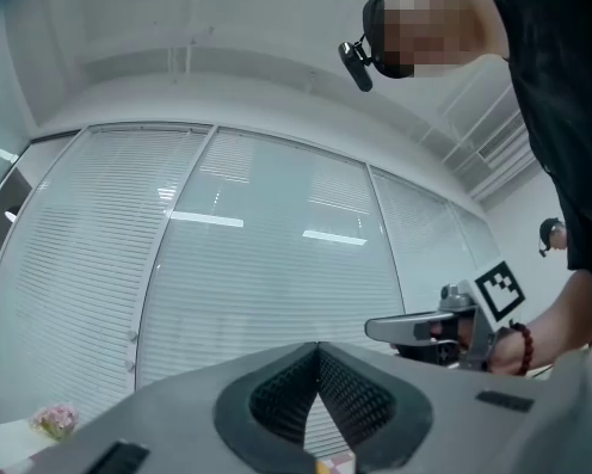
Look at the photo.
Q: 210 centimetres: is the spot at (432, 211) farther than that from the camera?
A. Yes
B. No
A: B
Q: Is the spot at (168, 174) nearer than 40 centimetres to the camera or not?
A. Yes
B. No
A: B
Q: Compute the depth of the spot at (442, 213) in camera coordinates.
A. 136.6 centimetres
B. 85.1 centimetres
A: A
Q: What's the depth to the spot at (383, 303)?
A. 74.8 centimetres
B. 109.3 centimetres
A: A
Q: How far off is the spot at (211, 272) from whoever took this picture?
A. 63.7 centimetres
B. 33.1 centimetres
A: A
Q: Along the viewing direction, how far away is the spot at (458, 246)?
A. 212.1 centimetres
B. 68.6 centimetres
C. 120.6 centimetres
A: C
